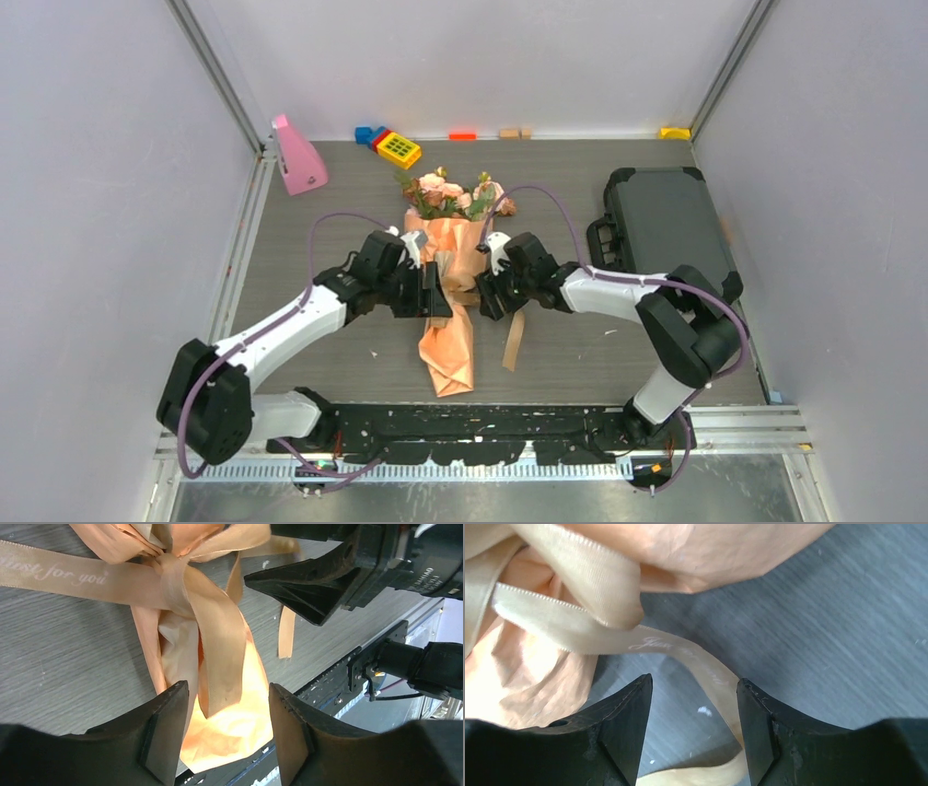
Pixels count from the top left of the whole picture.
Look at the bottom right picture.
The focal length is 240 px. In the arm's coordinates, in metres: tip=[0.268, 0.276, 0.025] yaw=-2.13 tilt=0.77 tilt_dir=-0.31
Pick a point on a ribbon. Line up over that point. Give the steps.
Ribbon: pixel (675, 646)
Going straight down, the gripper lands at: (697, 678)
Offset right in the picture ≈ -0.012 m
Offset up in the picture ≈ 0.022 m
Picture right, in the arm's axes = (cos(yaw), sin(yaw)) = (cos(-2.13), sin(-2.13)) = (-0.531, -0.848)
Picture up, in the arm's axes = (-sin(yaw), cos(yaw)) = (0.848, -0.531)
Move = offset right × picture right + offset up × picture up = -0.012 × (-0.531, -0.848) + 0.022 × (0.848, -0.531) = (0.025, -0.002) m
Target = tip + move = (0.268, 0.276) + (0.025, -0.002) = (0.293, 0.274) m
Distance to move = √(0.025² + (-0.002)²) = 0.025 m
Lined up already (within 0.02 m)? 0.025 ≥ 0.02, so no
